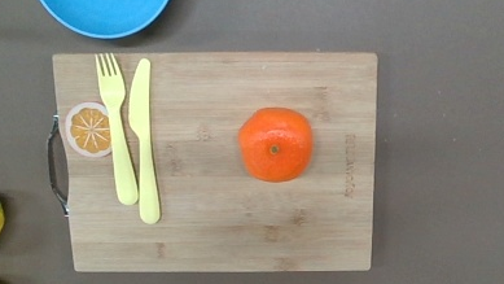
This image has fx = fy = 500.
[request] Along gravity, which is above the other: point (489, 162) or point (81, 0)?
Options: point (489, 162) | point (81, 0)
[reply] point (81, 0)
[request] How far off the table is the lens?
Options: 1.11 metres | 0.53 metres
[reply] 0.53 metres
